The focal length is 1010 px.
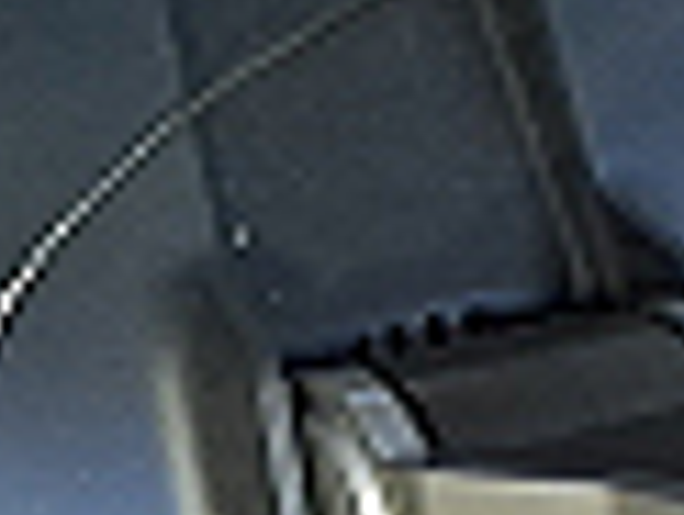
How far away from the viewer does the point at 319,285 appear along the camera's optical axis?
0.464 m

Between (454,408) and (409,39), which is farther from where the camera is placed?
(409,39)

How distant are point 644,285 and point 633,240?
2.7cm

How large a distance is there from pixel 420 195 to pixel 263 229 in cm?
8.3

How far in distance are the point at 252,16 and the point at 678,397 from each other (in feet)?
0.873

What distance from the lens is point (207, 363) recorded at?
1.319 ft

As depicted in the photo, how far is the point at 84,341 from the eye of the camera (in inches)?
15.53

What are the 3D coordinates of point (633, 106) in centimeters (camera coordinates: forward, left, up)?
(52.4, -14.5, 7.6)

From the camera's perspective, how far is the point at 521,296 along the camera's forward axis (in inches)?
19.73

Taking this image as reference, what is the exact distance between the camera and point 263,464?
380 mm

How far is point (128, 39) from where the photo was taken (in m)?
0.430

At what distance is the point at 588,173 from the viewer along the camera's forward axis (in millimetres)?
507

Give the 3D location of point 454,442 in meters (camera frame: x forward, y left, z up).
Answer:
(0.350, -0.038, -0.064)

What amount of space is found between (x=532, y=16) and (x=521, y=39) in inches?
0.50

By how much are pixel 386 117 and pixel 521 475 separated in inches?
10.16

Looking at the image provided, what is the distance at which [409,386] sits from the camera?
14.51 inches

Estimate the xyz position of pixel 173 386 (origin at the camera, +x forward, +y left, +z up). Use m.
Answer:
(0.401, 0.068, -0.052)

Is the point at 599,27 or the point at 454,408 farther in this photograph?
the point at 599,27

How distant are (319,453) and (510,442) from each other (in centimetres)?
6.8

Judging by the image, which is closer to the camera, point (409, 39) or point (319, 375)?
point (319, 375)

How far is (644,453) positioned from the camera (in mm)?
296
